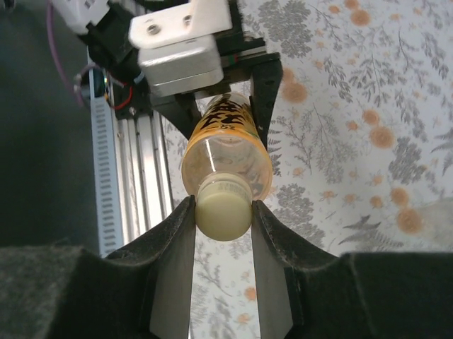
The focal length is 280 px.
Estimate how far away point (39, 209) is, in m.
0.488
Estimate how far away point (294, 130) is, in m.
0.500
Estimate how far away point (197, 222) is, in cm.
14.0
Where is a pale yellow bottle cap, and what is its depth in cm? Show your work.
Position in the image: (224, 215)
Opposite edges: (223, 173), (223, 241)
Apparent size = 241 - 173 = 68 px
Physical size ≈ 3.5 cm
Depth = focal length · physical size / apparent size = 280 · 3.5 / 68 = 14.4 cm
